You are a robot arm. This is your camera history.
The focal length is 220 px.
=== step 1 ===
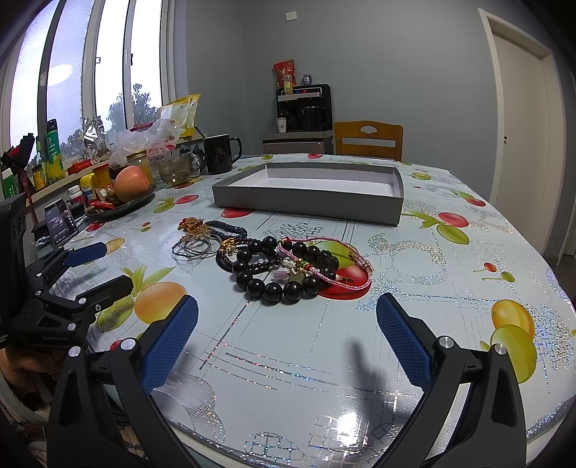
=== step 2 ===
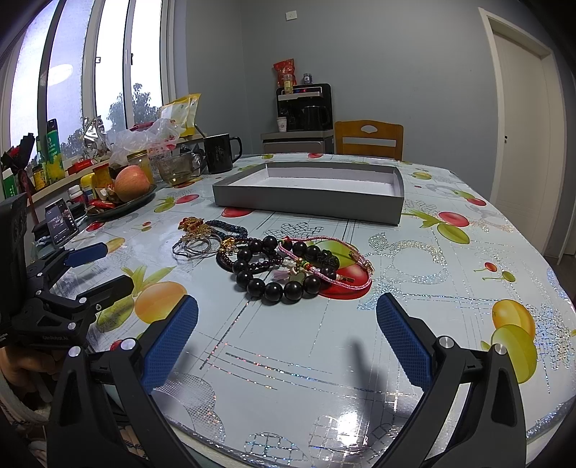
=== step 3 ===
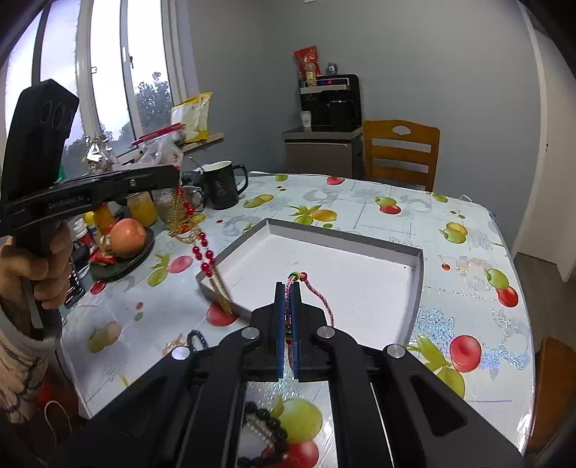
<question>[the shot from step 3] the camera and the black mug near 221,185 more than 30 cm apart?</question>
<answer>Yes.</answer>
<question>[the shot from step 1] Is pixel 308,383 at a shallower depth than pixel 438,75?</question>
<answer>Yes.</answer>
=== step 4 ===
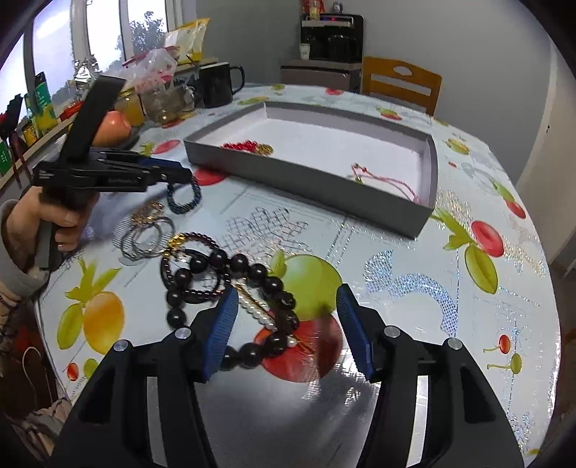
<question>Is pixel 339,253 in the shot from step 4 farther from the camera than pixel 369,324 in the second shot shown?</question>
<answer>Yes.</answer>
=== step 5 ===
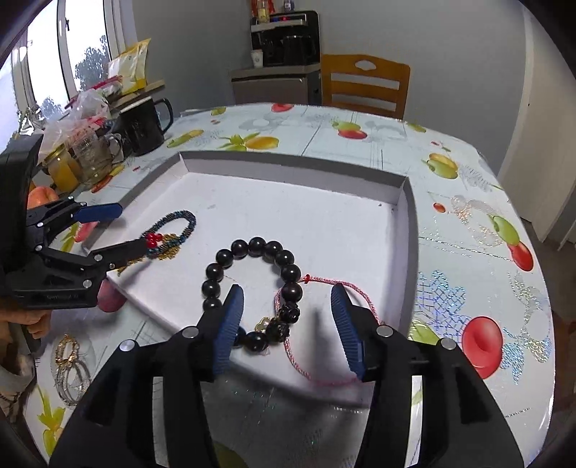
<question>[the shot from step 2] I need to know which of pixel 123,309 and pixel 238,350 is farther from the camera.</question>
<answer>Pixel 123,309.</answer>
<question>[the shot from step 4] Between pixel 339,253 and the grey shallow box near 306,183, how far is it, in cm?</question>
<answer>Roughly 7.1 cm.</answer>
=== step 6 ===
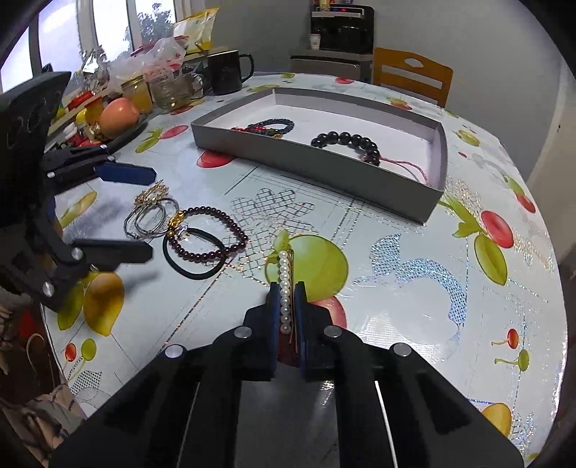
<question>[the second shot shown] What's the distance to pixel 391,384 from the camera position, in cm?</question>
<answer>Roughly 9.1 cm.</answer>
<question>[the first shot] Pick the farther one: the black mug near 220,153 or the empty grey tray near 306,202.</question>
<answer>The black mug.</answer>
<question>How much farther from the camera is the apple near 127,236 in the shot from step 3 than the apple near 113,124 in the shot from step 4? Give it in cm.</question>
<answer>9.6 cm.</answer>
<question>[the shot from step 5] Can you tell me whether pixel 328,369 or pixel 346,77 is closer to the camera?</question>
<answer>Pixel 328,369.</answer>
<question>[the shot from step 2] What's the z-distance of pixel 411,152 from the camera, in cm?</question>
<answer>Roughly 125.7 cm.</answer>
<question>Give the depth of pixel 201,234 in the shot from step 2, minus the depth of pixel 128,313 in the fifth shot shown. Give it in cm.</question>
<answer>11.2 cm.</answer>
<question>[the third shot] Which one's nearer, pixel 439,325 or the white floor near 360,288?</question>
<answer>Pixel 439,325.</answer>
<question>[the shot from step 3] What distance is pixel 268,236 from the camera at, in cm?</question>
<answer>Roughly 43.7 cm.</answer>
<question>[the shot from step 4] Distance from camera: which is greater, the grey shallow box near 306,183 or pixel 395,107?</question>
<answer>Pixel 395,107.</answer>
